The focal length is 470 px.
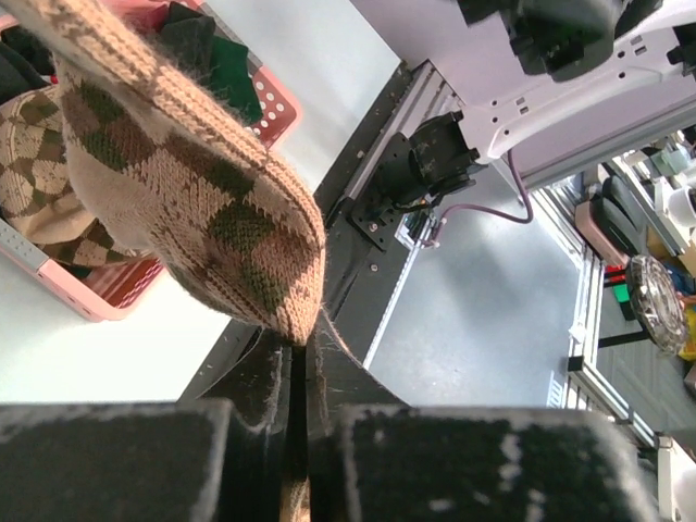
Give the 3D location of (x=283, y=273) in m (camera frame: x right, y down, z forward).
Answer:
(-0.015, 0.003, 0.103)

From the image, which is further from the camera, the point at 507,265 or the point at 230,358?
the point at 507,265

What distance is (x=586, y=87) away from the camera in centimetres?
46.6

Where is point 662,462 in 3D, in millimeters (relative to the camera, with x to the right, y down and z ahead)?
(555, 358, 874)

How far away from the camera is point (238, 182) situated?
0.095 m

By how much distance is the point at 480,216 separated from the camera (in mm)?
800

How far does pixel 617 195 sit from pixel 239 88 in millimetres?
909

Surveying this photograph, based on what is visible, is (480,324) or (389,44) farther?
(389,44)

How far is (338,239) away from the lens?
57.4 cm

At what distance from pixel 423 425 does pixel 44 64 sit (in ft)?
1.404

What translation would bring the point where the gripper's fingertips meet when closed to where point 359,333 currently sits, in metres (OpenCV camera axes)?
(0.027, 0.067, 0.404)

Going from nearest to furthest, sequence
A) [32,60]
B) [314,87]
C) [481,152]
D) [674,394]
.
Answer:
1. [32,60]
2. [481,152]
3. [314,87]
4. [674,394]

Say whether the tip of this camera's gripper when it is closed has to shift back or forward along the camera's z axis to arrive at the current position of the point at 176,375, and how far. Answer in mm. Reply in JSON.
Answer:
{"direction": "forward", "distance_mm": 259}

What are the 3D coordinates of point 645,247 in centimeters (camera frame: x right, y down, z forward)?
(64.6, -3.0, 107.7)

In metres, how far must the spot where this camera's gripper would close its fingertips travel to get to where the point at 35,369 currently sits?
0.301

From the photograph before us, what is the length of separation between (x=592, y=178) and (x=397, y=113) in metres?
0.594

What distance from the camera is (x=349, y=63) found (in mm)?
701

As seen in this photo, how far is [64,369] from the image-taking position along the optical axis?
13.77 inches

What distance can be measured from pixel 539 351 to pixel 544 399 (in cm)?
7.7

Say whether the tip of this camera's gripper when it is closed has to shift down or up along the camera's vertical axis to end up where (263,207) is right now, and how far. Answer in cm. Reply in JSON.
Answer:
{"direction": "up", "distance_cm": 3.0}

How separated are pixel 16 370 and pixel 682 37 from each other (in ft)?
1.996

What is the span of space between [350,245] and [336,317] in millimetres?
97

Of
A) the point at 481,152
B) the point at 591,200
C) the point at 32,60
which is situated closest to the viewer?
the point at 32,60

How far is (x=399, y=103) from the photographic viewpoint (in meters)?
0.756

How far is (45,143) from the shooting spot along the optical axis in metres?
0.305

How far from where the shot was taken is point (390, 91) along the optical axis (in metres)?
0.756

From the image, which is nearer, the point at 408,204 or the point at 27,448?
the point at 27,448
